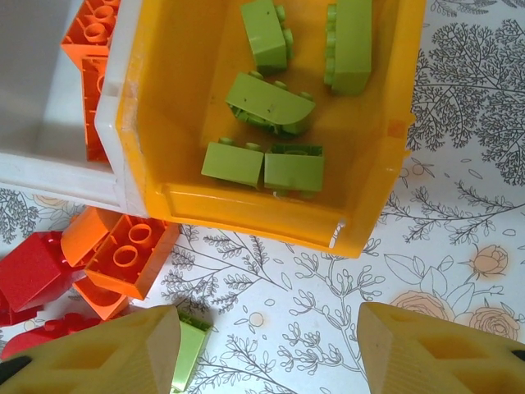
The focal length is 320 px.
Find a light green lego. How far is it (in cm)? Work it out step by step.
Location: (349, 20)
Opposite edges: (326, 47), (370, 47)
Apparent size = 370 - 326 = 44 px
Real size ≈ 2.4 cm
Depth = focal length · real size / apparent size = 320 · 2.4 / 44 = 17.5 cm
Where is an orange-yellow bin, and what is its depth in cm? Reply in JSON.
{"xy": [190, 52], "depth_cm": 17.5}
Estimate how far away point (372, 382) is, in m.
0.084
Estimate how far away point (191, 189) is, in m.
0.166
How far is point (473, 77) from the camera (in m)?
0.196
